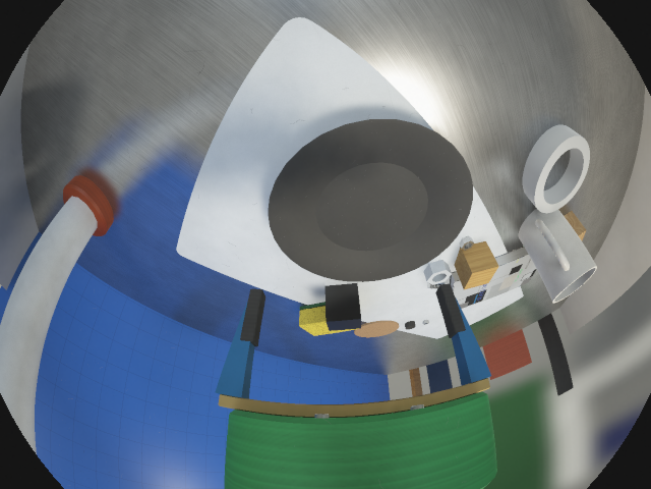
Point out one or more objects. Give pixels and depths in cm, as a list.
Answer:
- nut [468, 241]: 22.8 cm
- cube [475, 265]: 22.5 cm
- plate [370, 201]: 19.1 cm
- mug [547, 258]: 17.1 cm
- block [343, 307]: 28.0 cm
- sponge [315, 319]: 32.6 cm

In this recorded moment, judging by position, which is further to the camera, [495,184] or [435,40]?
[495,184]

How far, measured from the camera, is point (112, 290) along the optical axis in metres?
0.334

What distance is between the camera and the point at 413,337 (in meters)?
0.533

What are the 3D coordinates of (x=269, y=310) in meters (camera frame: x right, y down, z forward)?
(-0.098, 0.114, 0.367)

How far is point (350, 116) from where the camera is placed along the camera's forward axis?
5.43 inches

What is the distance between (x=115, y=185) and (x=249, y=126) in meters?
0.177

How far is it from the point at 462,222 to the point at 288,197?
0.547 feet

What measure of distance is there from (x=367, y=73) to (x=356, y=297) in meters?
0.250

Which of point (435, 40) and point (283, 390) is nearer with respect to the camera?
point (435, 40)

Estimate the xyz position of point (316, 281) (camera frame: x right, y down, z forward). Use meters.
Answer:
(-0.012, 0.050, 0.296)

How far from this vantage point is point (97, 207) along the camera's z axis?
0.512ft

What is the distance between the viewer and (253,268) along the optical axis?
0.271 metres

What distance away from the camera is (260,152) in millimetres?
157

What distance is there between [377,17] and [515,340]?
2362mm

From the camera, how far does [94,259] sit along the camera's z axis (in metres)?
0.259

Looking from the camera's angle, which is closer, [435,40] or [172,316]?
[435,40]

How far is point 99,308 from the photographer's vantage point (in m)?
0.290
